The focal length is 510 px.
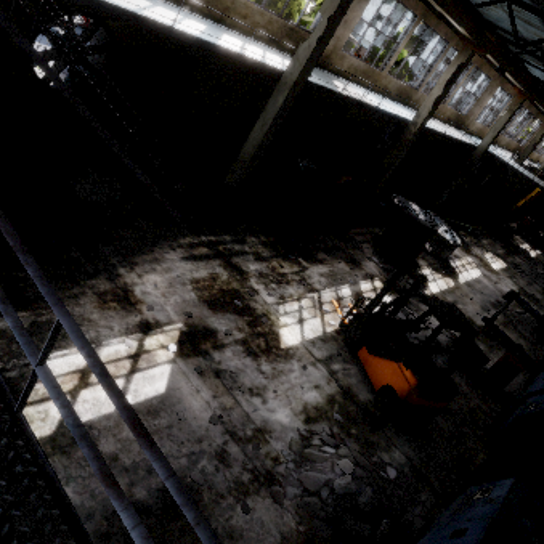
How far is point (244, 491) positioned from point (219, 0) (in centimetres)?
1236

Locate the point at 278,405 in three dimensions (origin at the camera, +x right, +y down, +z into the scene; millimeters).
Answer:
(141, 2386, 9482)

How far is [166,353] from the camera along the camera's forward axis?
9051 millimetres

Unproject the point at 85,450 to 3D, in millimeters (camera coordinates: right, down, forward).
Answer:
(-627, 601, 1826)

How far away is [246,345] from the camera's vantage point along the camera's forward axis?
1035cm

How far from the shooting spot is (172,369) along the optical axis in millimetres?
8836

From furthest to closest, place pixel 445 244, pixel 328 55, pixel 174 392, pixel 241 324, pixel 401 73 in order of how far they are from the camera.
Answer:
1. pixel 401 73
2. pixel 445 244
3. pixel 328 55
4. pixel 241 324
5. pixel 174 392

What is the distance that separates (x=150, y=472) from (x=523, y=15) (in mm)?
20603

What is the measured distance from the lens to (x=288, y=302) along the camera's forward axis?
1247 centimetres

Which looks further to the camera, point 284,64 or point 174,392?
point 284,64

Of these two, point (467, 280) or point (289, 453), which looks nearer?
point (289, 453)

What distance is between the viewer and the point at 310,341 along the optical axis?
11657mm

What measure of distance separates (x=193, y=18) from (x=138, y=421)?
13.2 meters

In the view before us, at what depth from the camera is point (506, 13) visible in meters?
20.4

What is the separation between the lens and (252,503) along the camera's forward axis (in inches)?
300

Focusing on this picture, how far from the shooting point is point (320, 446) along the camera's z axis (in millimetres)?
8925

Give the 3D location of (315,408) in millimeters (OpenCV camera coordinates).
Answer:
(847, 2567, 9930)

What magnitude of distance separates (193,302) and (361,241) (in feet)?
31.1

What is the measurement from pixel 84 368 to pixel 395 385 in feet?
19.8

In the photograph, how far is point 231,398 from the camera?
902 centimetres

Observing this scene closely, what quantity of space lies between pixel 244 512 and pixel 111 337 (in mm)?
3438

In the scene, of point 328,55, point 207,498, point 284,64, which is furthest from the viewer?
point 328,55

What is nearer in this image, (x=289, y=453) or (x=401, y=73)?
(x=289, y=453)
